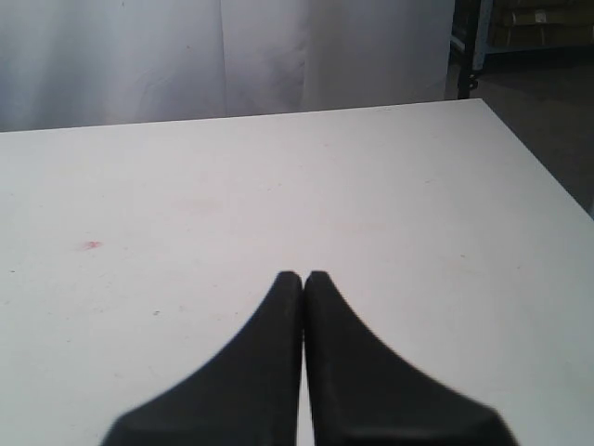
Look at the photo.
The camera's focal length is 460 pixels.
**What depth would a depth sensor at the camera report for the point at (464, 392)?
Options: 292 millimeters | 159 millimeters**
292 millimeters

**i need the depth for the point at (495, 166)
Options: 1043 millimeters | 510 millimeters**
510 millimeters

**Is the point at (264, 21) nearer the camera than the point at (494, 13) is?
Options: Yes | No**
Yes

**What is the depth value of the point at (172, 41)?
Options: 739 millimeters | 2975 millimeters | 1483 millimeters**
739 millimeters

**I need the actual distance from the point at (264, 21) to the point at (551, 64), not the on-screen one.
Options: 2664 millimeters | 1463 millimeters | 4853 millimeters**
2664 millimeters

